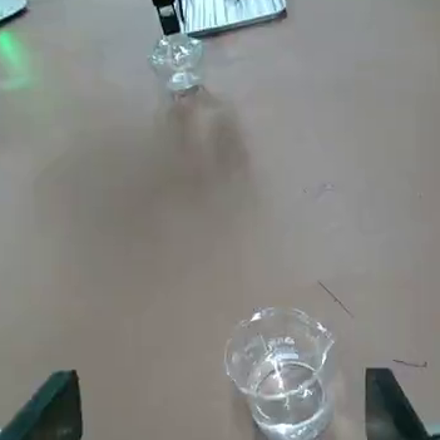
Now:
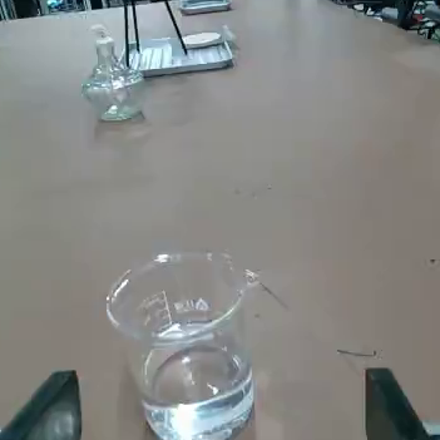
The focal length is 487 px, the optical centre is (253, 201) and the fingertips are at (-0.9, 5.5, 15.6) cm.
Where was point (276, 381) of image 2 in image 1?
[348, 387]
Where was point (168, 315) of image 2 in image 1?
[265, 350]
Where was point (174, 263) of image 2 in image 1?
[267, 318]
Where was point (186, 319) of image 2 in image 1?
[278, 350]
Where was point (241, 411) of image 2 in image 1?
[323, 415]
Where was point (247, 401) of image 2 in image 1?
[327, 407]
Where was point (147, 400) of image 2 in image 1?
[254, 406]
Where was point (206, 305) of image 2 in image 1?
[292, 340]
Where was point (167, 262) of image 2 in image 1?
[261, 318]
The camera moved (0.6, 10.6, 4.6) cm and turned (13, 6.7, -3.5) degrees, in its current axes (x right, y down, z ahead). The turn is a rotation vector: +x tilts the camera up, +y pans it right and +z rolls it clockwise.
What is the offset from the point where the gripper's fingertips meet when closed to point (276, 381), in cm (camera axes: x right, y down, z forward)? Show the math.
In image 1: (348, 387)
Lens distortion: small
Corrected for the turn = (348, 387) rotated by (-13, -6.7, 3.5) degrees = (282, 529)
Parallax in y = 529 - 381 = 148 px
Pixels from centre = 529 - 201 = 328 px
Depth = (focal length · move down - pixels from centre · move ahead) / parallax = (487 · 10.6 - 328 · 4.6) / 148 = (5162.2 - 1508.8) / 148 = 3653.4 / 148 = 24.7 cm
Right of the camera = (x - centre x) · depth / focal length = (276 - 253) · 24.7 / 487 = 1.2 cm
Down from the camera = (y - centre y) · depth / focal length = (381 - 201) · 24.7 / 487 = 9.1 cm
From the fingertips = (right, down, depth) - fingertips = (1.2, 9.1, 24.7) - (-0.9, 5.5, 15.6) = (2.1, 3.6, 9.1) cm
Between the fingers? no
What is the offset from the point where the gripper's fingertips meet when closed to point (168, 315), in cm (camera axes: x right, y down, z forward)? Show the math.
In image 1: (265, 350)
Lens distortion: small
Corrected for the turn = (265, 350) rotated by (-13, -6.7, 3.5) degrees = (192, 482)
Parallax in y = 482 - 315 = 167 px
Pixels from centre = 482 - 201 = 281 px
Depth = (focal length · move down - pixels from centre · move ahead) / parallax = (487 · 10.6 - 281 · 4.6) / 167 = (5162.2 - 1292.6) / 167 = 3869.6 / 167 = 23.2 cm
Right of the camera = (x - centre x) · depth / focal length = (168 - 253) · 23.2 / 487 = -4.0 cm
Down from the camera = (y - centre y) · depth / focal length = (315 - 201) · 23.2 / 487 = 5.4 cm
From the fingertips = (right, down, depth) - fingertips = (-4.0, 5.4, 23.2) - (-0.9, 5.5, 15.6) = (-3.1, -0.1, 7.6) cm
Between the fingers? no
